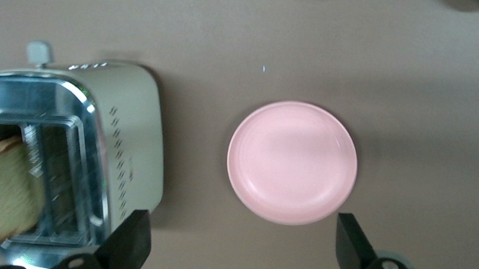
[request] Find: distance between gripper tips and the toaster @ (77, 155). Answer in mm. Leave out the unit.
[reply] 266
